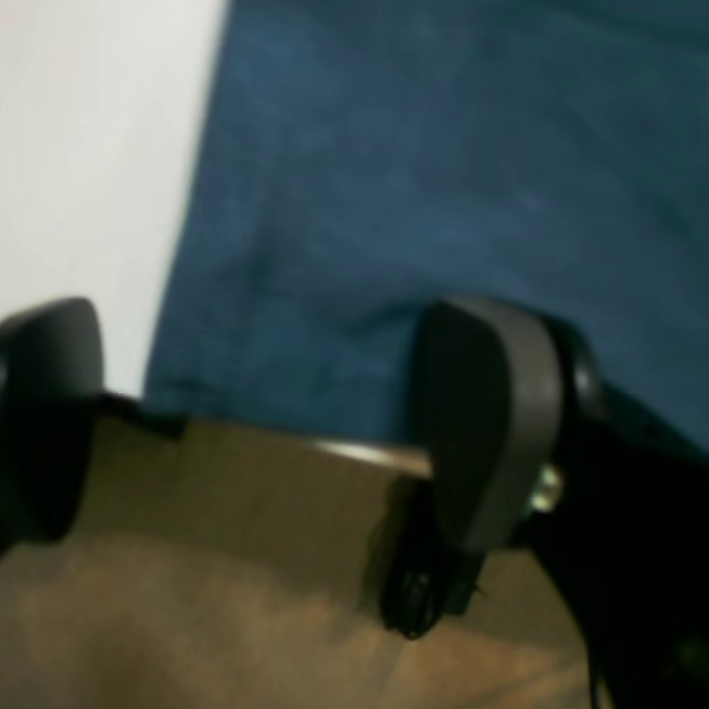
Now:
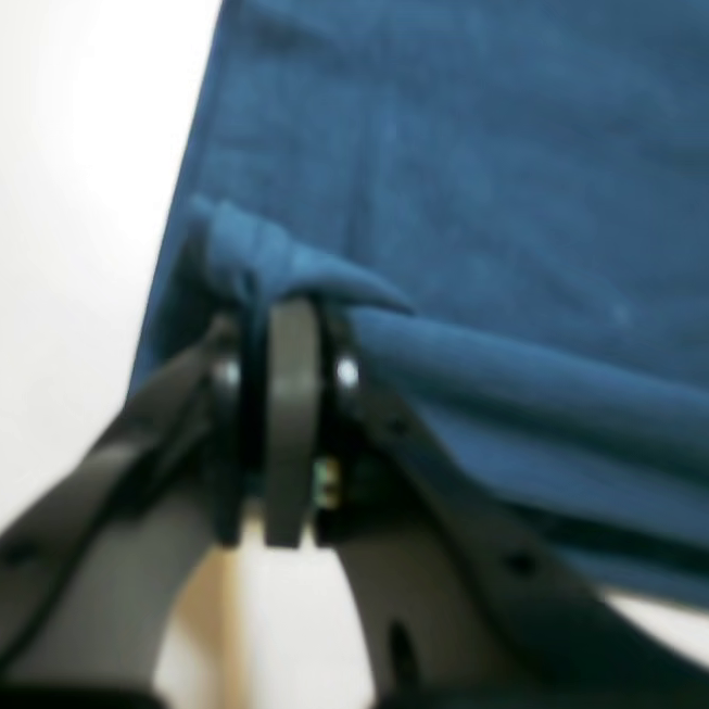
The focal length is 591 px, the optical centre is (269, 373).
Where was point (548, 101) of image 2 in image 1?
out of view
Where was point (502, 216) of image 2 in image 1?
out of view
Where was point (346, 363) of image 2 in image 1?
moved
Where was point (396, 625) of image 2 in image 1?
on the gripper
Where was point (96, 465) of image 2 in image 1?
on the gripper
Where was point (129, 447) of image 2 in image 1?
on the gripper
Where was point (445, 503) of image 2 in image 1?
on the gripper
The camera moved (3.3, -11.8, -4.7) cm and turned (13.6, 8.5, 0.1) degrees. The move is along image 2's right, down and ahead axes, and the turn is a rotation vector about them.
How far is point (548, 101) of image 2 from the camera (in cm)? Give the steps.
In image 1: out of view, so can't triangulate
Depth ≈ 17.7 cm
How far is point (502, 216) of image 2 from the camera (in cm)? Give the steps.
In image 1: out of view, so can't triangulate
Depth ≈ 16.7 cm
